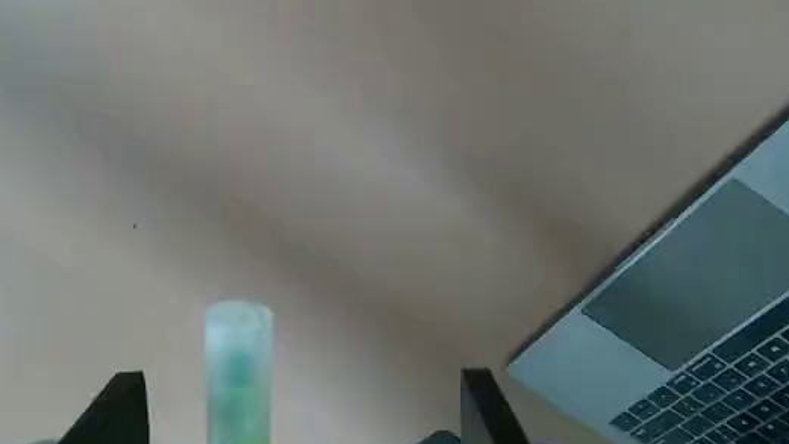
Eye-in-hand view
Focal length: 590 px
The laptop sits 37.8 cm from the gripper's fingertips.
